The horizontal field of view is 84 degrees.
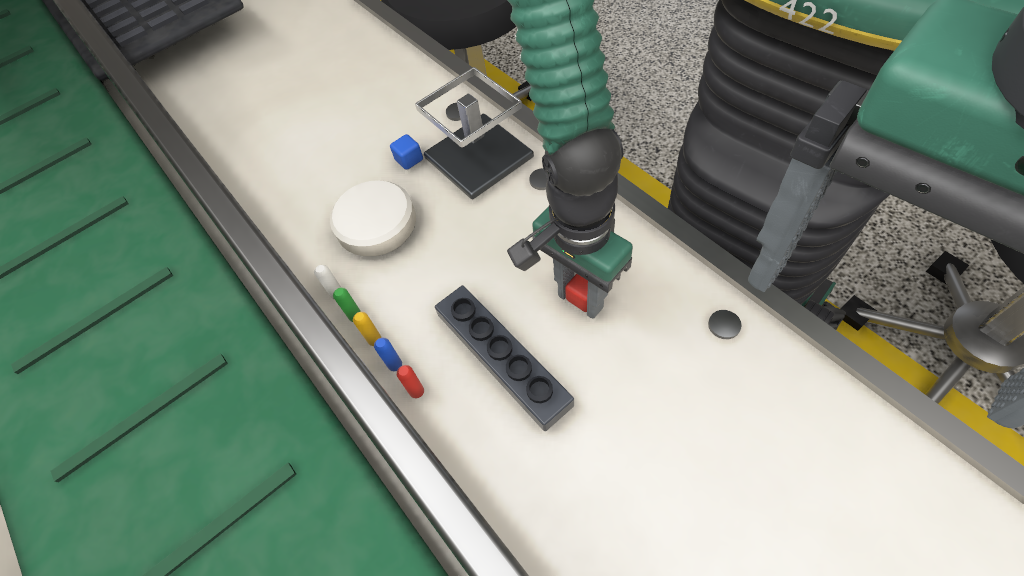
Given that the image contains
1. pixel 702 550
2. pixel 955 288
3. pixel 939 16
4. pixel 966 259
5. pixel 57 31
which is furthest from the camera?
pixel 966 259

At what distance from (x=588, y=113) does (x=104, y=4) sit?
1.117 m

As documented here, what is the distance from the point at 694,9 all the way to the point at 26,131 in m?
2.304

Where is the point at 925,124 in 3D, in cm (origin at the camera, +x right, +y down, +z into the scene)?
(13.0, -5.2, 18.1)

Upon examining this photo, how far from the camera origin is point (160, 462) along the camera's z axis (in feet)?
2.086

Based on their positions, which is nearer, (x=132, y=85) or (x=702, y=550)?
(x=702, y=550)

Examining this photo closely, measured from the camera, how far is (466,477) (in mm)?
669

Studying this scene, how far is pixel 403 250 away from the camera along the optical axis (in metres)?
0.850

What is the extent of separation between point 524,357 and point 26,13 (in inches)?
50.21

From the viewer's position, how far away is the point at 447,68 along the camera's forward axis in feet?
3.443

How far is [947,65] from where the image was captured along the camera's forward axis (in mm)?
173

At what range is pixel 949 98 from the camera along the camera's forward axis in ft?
0.562

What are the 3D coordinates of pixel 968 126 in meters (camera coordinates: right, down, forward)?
(0.138, -0.049, 0.173)

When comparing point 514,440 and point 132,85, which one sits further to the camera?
point 132,85

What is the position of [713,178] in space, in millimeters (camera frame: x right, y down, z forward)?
(298, -162, 848)

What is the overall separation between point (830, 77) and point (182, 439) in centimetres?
86.5

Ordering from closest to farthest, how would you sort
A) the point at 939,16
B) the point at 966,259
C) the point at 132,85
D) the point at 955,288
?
the point at 939,16 < the point at 132,85 < the point at 955,288 < the point at 966,259

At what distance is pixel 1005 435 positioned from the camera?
1399 mm

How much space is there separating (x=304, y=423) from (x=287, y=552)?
0.435 ft

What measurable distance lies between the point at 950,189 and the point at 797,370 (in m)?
0.560

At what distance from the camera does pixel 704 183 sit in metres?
0.867

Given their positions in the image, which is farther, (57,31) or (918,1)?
(57,31)

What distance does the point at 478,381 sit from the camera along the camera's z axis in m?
0.730
